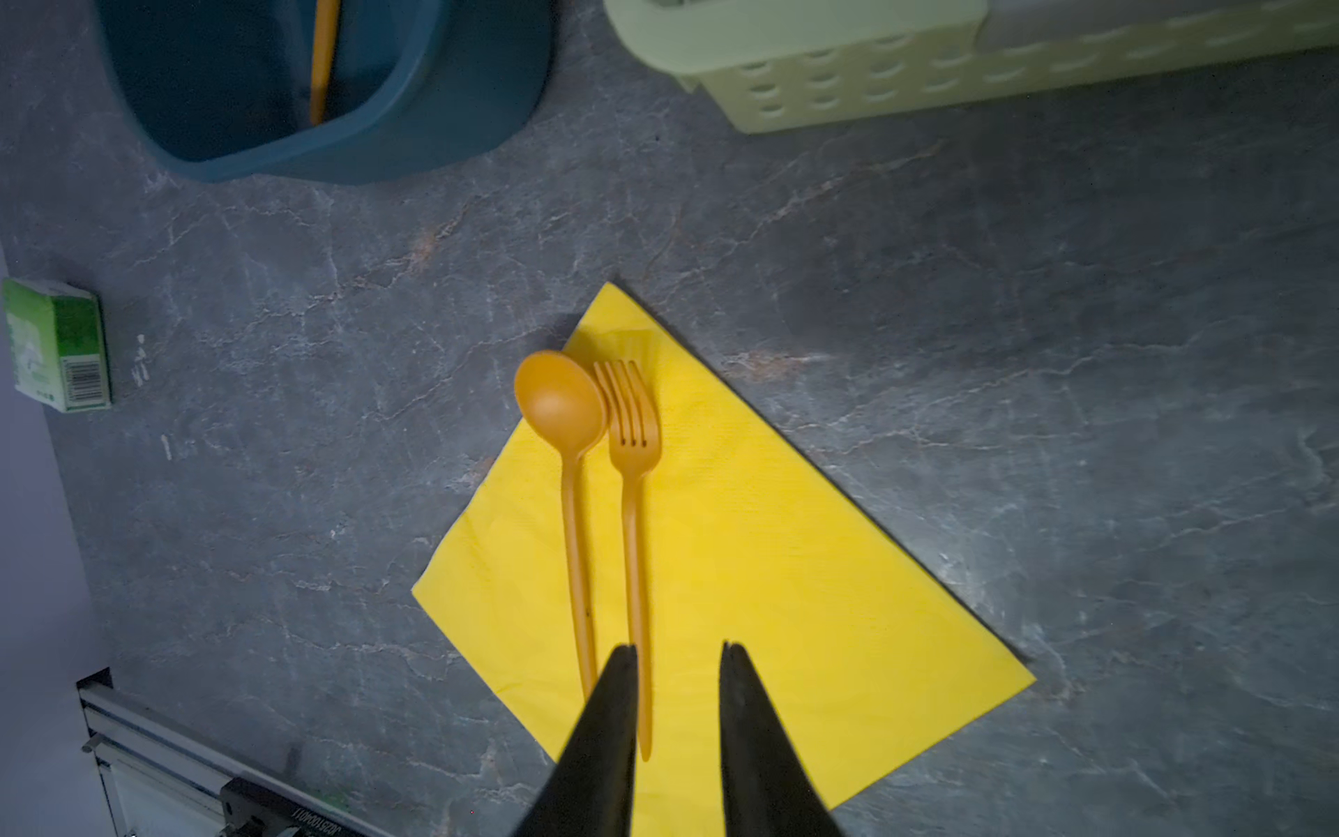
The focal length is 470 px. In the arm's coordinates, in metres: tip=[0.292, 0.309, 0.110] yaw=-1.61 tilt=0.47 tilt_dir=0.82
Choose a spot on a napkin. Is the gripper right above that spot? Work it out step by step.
Napkin: at (774, 570)
Spot straight below the gripper: (671, 671)
Error right in the picture ≈ 0.007 m
Error up in the picture ≈ -0.028 m (measured in the arm's xy plane; from this camera angle, the point appears above the landing spot)
Picture right, in the arm's axes = (cos(yaw), sin(yaw)) = (cos(-1.61), sin(-1.61)) = (-0.039, -0.999)
Picture up, in the arm's axes = (-sin(yaw), cos(yaw)) = (0.999, -0.039)
Move = error right × picture right + error up × picture up = 0.007 × (-0.039, -0.999) + (-0.028) × (0.999, -0.039) = (-0.028, -0.006) m
New position = tip + move = (0.292, 0.309) + (-0.028, -0.006) = (0.264, 0.303) m
Length of the move = √((-0.028)² + (-0.006)²) = 0.029 m
Lined up (within 0.02 m)? 0.029 ≥ 0.02, so no
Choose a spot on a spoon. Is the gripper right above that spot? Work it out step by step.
Spoon: at (560, 399)
Spot straight below the gripper: (671, 671)
Error right in the picture ≈ -0.078 m
Error up in the picture ≈ 0.035 m
Picture right, in the arm's axes = (cos(yaw), sin(yaw)) = (cos(-1.61), sin(-1.61)) = (-0.039, -0.999)
Picture up, in the arm's axes = (-sin(yaw), cos(yaw)) = (0.999, -0.039)
Move = error right × picture right + error up × picture up = -0.078 × (-0.039, -0.999) + 0.035 × (0.999, -0.039) = (0.038, 0.077) m
New position = tip + move = (0.292, 0.309) + (0.038, 0.077) = (0.330, 0.386) m
Length of the move = √(0.038² + 0.077²) = 0.086 m
Lined up (within 0.02 m)? 0.086 ≥ 0.02, so no
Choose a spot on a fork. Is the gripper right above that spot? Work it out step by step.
Fork: at (634, 423)
Spot straight below the gripper: (671, 671)
Error right in the picture ≈ -0.050 m
Error up in the picture ≈ 0.026 m
Picture right, in the arm's axes = (cos(yaw), sin(yaw)) = (cos(-1.61), sin(-1.61)) = (-0.039, -0.999)
Picture up, in the arm's axes = (-sin(yaw), cos(yaw)) = (0.999, -0.039)
Move = error right × picture right + error up × picture up = -0.050 × (-0.039, -0.999) + 0.026 × (0.999, -0.039) = (0.028, 0.049) m
New position = tip + move = (0.292, 0.309) + (0.028, 0.049) = (0.320, 0.358) m
Length of the move = √(0.028² + 0.049²) = 0.056 m
Lined up (within 0.02 m)? 0.056 ≥ 0.02, so no
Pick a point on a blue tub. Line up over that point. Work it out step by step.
Blue tub: at (439, 71)
Spot straight below the gripper: (671, 671)
Error right in the picture ≈ -0.084 m
Error up in the picture ≈ 0.130 m
Picture right, in the arm's axes = (cos(yaw), sin(yaw)) = (cos(-1.61), sin(-1.61)) = (-0.039, -0.999)
Picture up, in the arm's axes = (-sin(yaw), cos(yaw)) = (0.999, -0.039)
Move = error right × picture right + error up × picture up = -0.084 × (-0.039, -0.999) + 0.130 × (0.999, -0.039) = (0.133, 0.079) m
New position = tip + move = (0.292, 0.309) + (0.133, 0.079) = (0.425, 0.388) m
Length of the move = √(0.133² + 0.079²) = 0.155 m
Lined up to begin with (within 0.02 m)? 0.155 ≥ 0.02, so no
